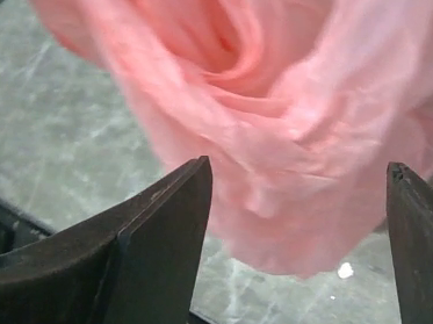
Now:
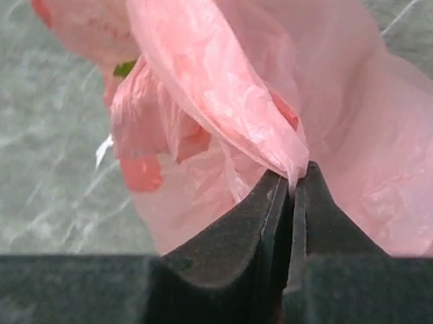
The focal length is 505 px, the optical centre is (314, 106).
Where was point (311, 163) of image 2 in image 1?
moved
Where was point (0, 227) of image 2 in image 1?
[102, 207]
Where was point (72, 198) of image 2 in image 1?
[150, 179]
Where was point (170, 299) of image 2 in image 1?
on the gripper
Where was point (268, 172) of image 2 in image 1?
moved
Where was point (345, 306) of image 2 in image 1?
on the gripper
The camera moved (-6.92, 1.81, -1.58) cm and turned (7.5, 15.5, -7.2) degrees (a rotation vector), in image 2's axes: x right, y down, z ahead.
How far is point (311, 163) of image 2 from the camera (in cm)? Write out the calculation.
Match in image 1: it moved, so can't triangulate
Depth ≈ 13.6 cm
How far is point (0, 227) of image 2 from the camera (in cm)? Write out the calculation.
Match in image 1: (102, 207)
Lens distortion: small
Without the rotation = (102, 207) rotated by (-7.5, -15.5, 7.2) degrees = (-116, 260)
Parallax in x = -116 - 0 = -116 px
Pixels from centre = -116 - 314 = -430 px
Depth = (focal length × move right - pixels from centre × move ahead) / parallax = (505 × (-6.92) - (-430) × (-1.58)) / (-116) = (-3494.6 - 679.4) / (-116) = -4174 / (-116) = 36.0 cm
